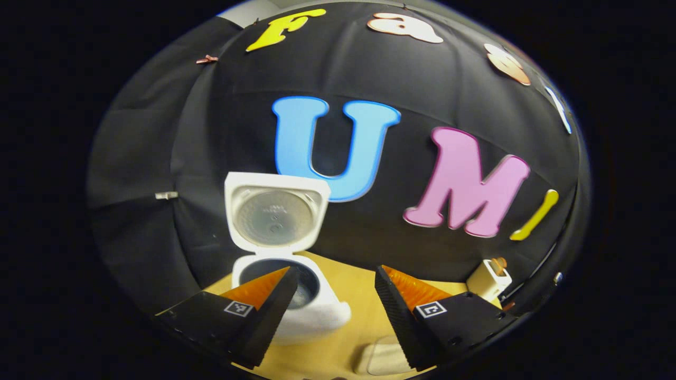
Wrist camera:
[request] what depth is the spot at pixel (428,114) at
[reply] 31.3 centimetres
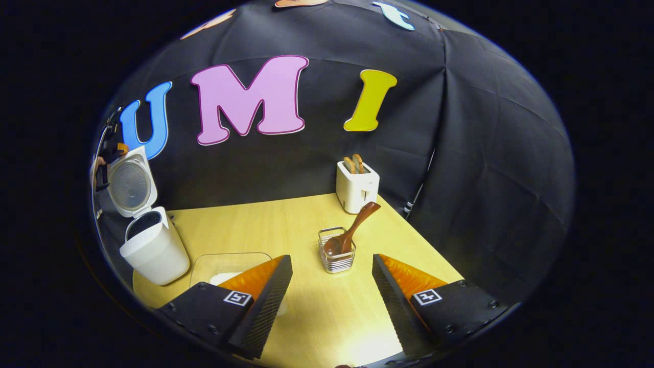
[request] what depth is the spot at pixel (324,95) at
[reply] 45.5 centimetres
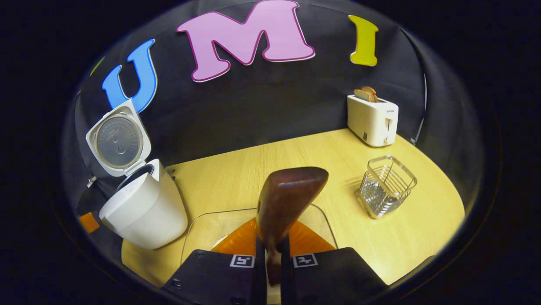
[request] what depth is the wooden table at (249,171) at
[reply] 44.5 centimetres
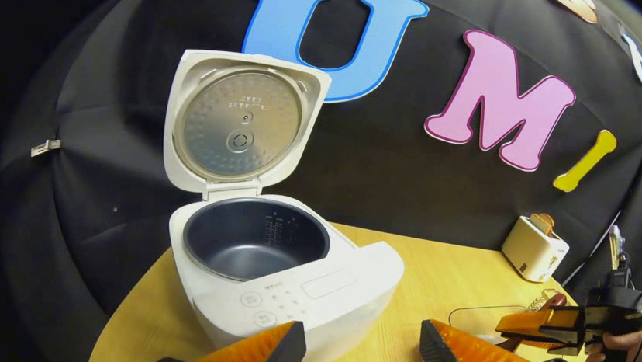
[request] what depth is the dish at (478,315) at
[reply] 37.6 centimetres
